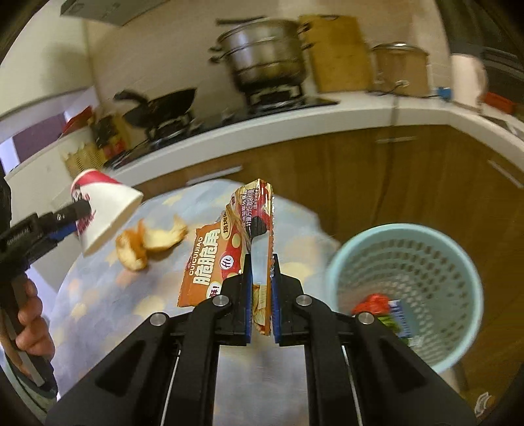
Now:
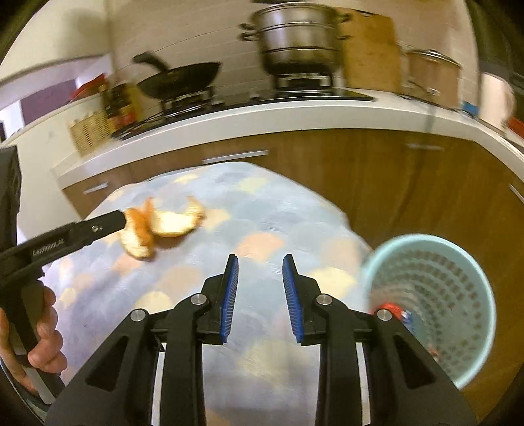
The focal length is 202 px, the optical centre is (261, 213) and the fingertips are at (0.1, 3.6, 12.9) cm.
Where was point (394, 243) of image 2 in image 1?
[364, 235]
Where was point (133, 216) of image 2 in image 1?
[128, 236]
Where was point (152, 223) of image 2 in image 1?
[144, 241]
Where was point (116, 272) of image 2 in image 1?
[118, 284]
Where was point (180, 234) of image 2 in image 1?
[168, 247]
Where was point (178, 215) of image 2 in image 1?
[166, 232]
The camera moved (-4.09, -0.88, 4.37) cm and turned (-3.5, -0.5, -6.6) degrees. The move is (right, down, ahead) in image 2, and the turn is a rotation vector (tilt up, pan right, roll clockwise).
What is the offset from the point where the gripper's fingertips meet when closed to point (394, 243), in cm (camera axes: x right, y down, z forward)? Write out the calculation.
In image 1: (364, 235)
Lens distortion: too large to triangulate
Depth ~ 27.1 cm
Right of the camera ~ 21.4 cm
Down from the camera ~ 4.8 cm
From the fingertips = (right, down, depth) - fingertips = (21.4, 4.8, 27.1) - (0.1, 3.6, 12.9) = (21.3, 1.2, 14.2) cm
Between the fingers? no
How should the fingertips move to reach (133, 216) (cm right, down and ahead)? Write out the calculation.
In image 1: (128, 236)
Lens distortion: too large to triangulate
Depth ~ 21.9 cm
Right of the camera ~ -16.3 cm
Down from the camera ~ 0.4 cm
From the fingertips = (right, down, depth) - fingertips = (-16.3, 0.4, 21.9) - (0.1, 3.6, 12.9) = (-16.4, -3.2, 9.0) cm
Between the fingers? no
